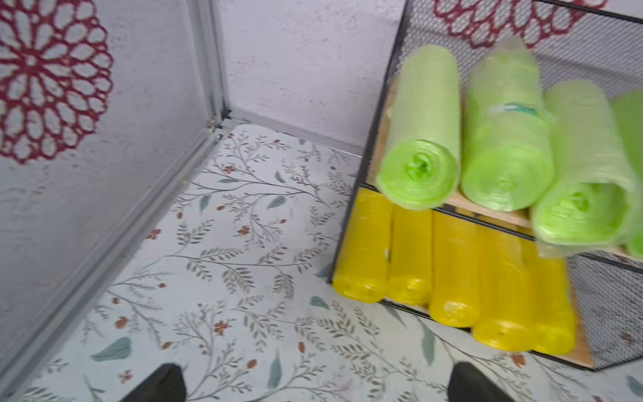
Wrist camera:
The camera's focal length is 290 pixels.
- Let me know the depth of pixel (628, 251). (in centimeters)
= 18.6
- What's the depth to pixel (570, 26) (centimeters)?
= 32.6
- is pixel (630, 341) closer than 15 cm to the camera
True or false?
= false
- Tell me how far into the scene pixel (616, 336) sits, measured from the camera. (in centimeters)
= 32.7
- What's the z-distance of pixel (396, 257) from the camera (centimeters)?
= 30.4
- Which is closer: pixel (524, 21), pixel (621, 180)?
= pixel (621, 180)
